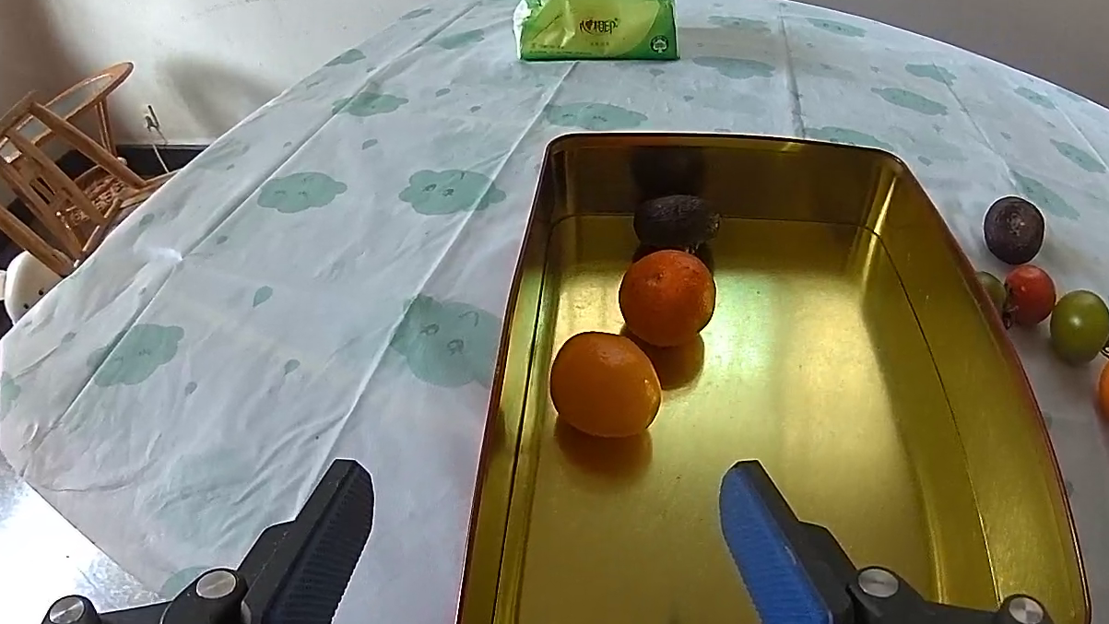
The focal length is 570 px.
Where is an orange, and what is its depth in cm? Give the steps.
Location: (603, 382)
Opposite edges: (549, 384), (659, 384)
Span in the image = 659 - 549 = 110 px
Actual span ~ 3.7 cm
Distance from the camera = focal length * actual span / span in the image = 570 * 3.7 / 110 = 19.2 cm
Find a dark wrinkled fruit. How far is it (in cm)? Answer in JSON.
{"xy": [1012, 223], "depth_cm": 23.7}
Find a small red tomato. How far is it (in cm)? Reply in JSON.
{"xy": [1033, 294], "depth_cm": 20.1}
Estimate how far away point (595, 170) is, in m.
0.263
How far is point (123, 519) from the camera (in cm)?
18.3
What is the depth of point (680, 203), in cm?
24.2
